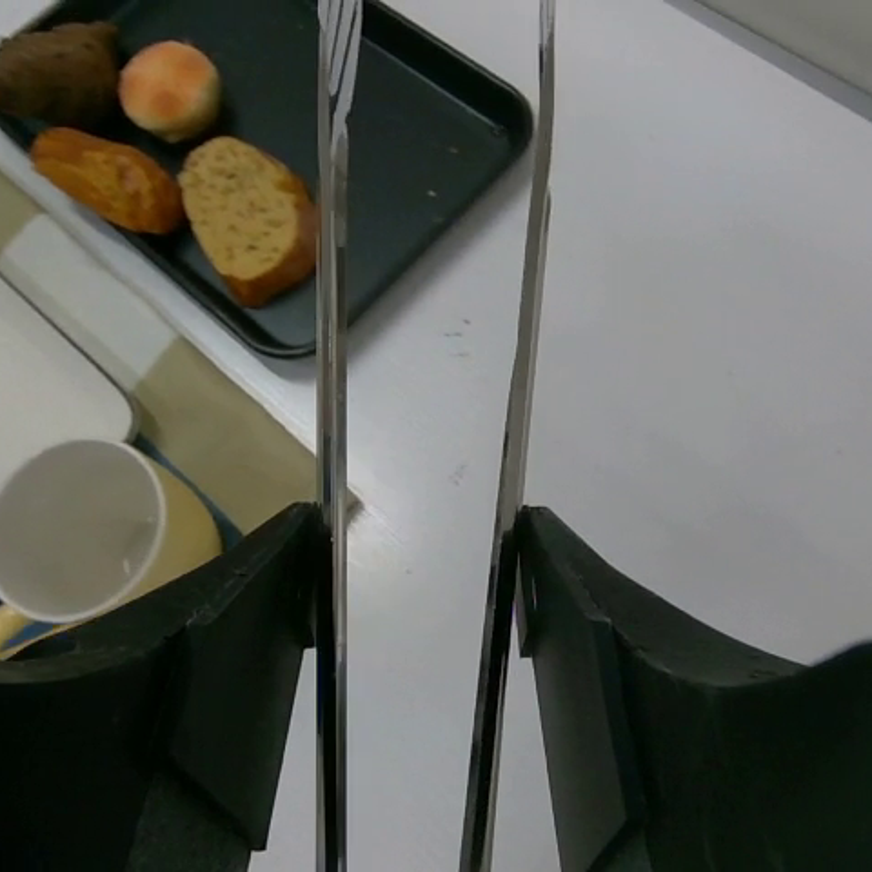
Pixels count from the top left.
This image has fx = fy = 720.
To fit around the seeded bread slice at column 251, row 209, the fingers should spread 0.07 m.
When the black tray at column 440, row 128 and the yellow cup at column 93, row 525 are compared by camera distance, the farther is the black tray.
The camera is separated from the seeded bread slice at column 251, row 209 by 0.44 m.
